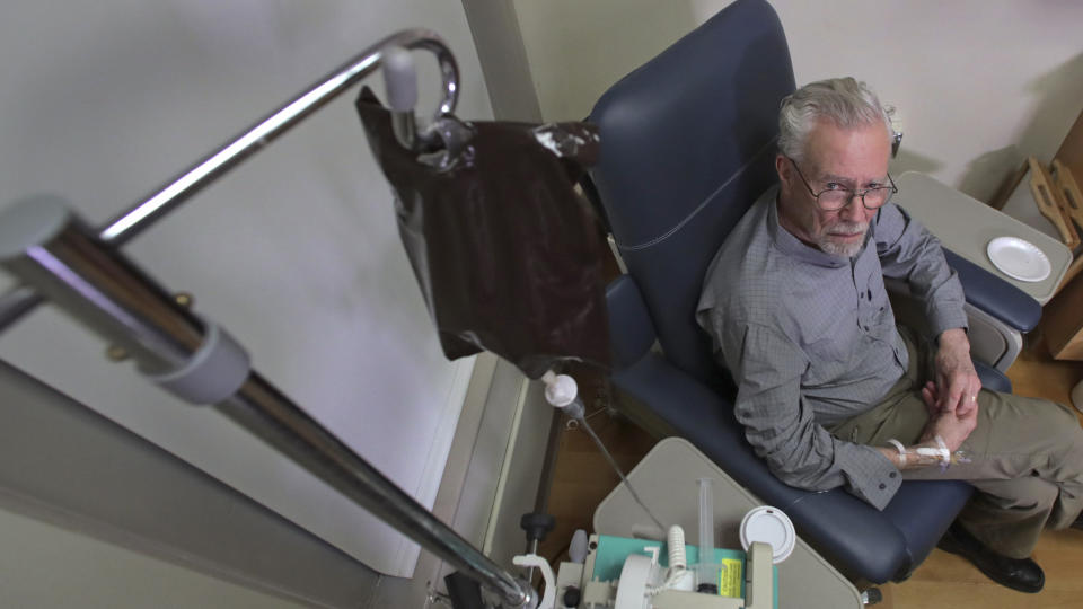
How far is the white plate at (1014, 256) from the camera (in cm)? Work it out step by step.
Opposite edges: (986, 244), (1051, 273)
Physical size: about 16.4 cm
Size in the image = sqrt((1051 - 986)^2 + (273 - 244)^2) = 71 px
Focal length: about 610 px
Distance from the camera = focal length * physical size / size in the image = 610 * 16.4 / 71 = 140.9 cm
